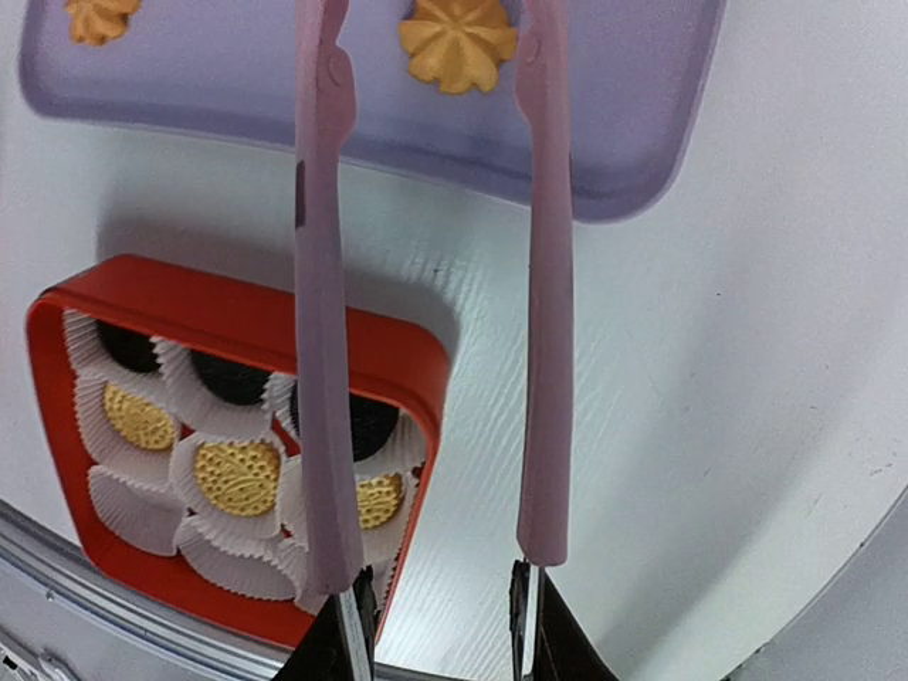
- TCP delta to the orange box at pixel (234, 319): 3.0 inches to the left, then 0.8 inches up, then 3.8 inches forward
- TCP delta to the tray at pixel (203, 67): 3.8 inches to the left, then 4.6 inches up, then 5.4 inches forward
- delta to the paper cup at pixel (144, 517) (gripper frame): 7.2 inches to the left, then 4.7 inches down, then 4.6 inches forward
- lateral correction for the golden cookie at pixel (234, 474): left
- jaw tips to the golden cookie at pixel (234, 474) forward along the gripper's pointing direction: 4.5 inches
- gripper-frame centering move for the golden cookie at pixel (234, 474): 4.1 inches to the left, then 2.9 inches down
